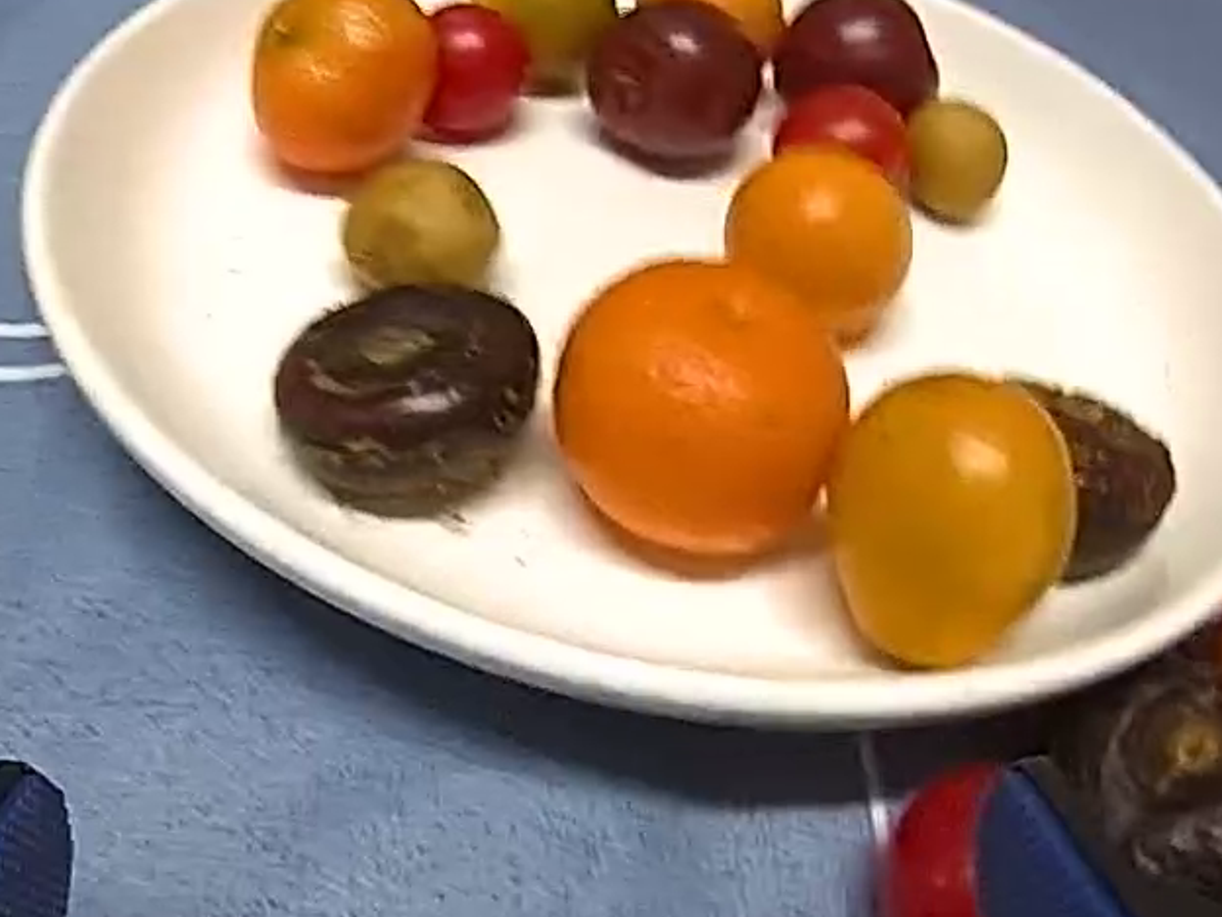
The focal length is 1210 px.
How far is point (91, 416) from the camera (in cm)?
20.6
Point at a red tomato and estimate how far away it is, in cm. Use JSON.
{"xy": [923, 874], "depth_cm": 14.0}
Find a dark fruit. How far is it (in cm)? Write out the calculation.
Pixel: (412, 388)
Opposite edges: (275, 400), (533, 400)
Size in pixels = 533 − 275 = 258 px
Actual size ≈ 4.0 cm
Distance from the camera = focal length × actual size ÷ size in pixels = 1210 × 4.0 ÷ 258 = 18.8 cm
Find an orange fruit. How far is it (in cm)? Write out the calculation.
Pixel: (705, 406)
Opposite edges: (640, 542), (750, 271)
Size in pixels = √((750 − 640)² + (542 − 271)²) = 292 px
Actual size ≈ 4.3 cm
Distance from the camera = focal length × actual size ÷ size in pixels = 1210 × 4.3 ÷ 292 = 17.8 cm
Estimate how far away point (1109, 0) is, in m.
0.420
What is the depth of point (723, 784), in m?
0.168
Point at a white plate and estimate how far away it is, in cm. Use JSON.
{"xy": [171, 255], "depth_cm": 22.3}
